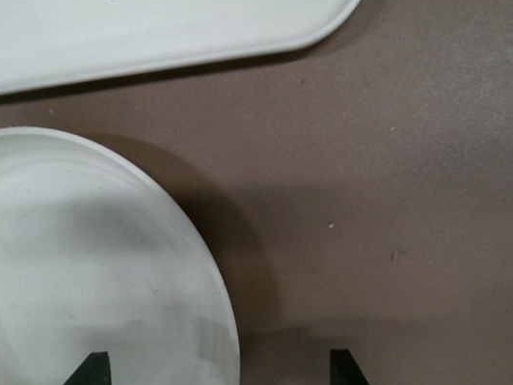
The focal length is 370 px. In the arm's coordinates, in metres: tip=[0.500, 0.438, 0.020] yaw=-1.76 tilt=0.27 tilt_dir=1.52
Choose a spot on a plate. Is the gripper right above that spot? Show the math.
Plate: at (67, 258)
Spot straight below the gripper: (226, 348)
Gap right in the picture ≈ -0.089 m
Gap up in the picture ≈ 0.037 m
Picture right, in the arm's axes = (cos(yaw), sin(yaw)) = (cos(-1.76), sin(-1.76)) = (-0.188, -0.982)
Picture up, in the arm's axes = (-sin(yaw), cos(yaw)) = (0.982, -0.188)
Move = gap right × picture right + gap up × picture up = -0.089 × (-0.188, -0.982) + 0.037 × (0.982, -0.188) = (0.053, 0.080) m
New position = tip + move = (0.500, 0.438) + (0.053, 0.080) = (0.553, 0.518) m
Distance to move = √(0.053² + 0.080²) = 0.096 m
Lined up (within 0.02 m)? 0.096 ≥ 0.02, so no
